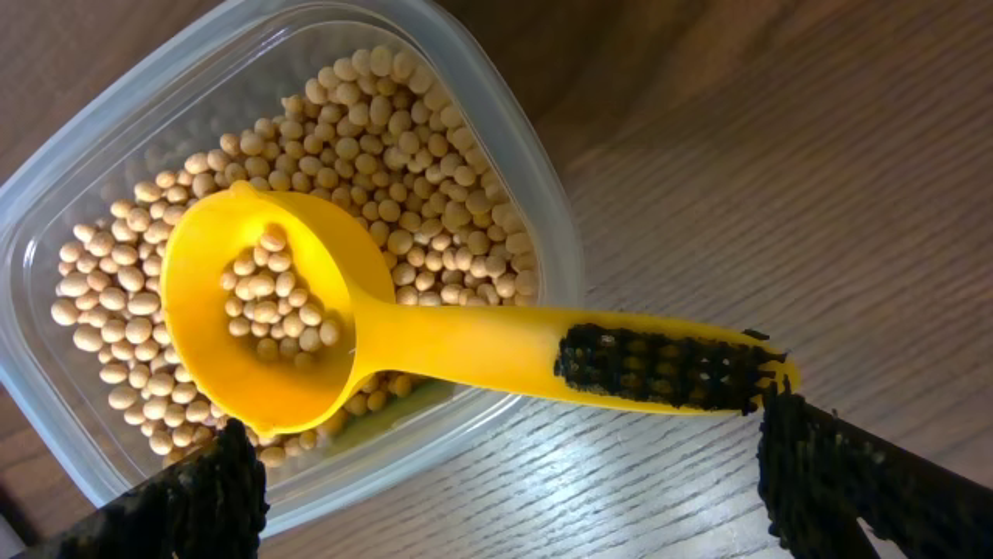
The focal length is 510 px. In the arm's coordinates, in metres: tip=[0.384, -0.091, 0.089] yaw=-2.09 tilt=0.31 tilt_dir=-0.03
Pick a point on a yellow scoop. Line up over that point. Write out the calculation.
Yellow scoop: at (266, 312)
Spot straight below the gripper: (510, 398)
Error right in the picture ~ -0.079 m
Error up in the picture ~ 0.014 m
Picture right, in the arm's axes = (cos(yaw), sin(yaw)) = (cos(-2.09), sin(-2.09)) = (-0.496, -0.868)
Picture up, in the arm's axes = (-sin(yaw), cos(yaw)) = (0.868, -0.496)
Move = error right * picture right + error up * picture up = -0.079 * (-0.496, -0.868) + 0.014 * (0.868, -0.496) = (0.051, 0.062) m
Goal = tip + move = (0.384, -0.091) + (0.051, 0.062) = (0.435, -0.029) m
Length of the move = sqrt(0.051**2 + 0.062**2) = 0.080 m
Lined up to begin with (within 0.02 m)? 0.080 >= 0.02, so no
